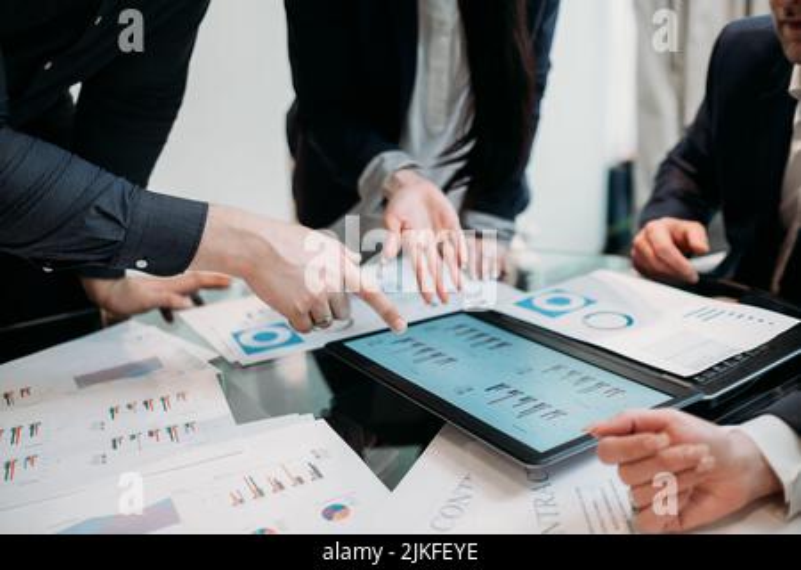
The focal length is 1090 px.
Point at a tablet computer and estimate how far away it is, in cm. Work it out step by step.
Pixel: (511, 380)
Edge pixels: (326, 348), (693, 401)
Apparent size = √((693 − 326)² + (401 − 348)²) = 371 px
Physical size ≈ 31.3 cm
Distance = focal length × physical size ÷ apparent size = 1090 × 31.3 ÷ 371 = 92.0 cm
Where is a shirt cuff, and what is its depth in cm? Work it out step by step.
Pixel: (162, 234)
Edge pixels: (127, 268), (200, 202)
Apparent size = √((200 − 127)² + (268 − 202)²) = 98 px
Physical size ≈ 8.4 cm
Distance = focal length × physical size ÷ apparent size = 1090 × 8.4 ÷ 98 = 93.4 cm
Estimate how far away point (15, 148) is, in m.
0.89
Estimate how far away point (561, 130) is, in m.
1.36
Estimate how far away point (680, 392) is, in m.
0.89
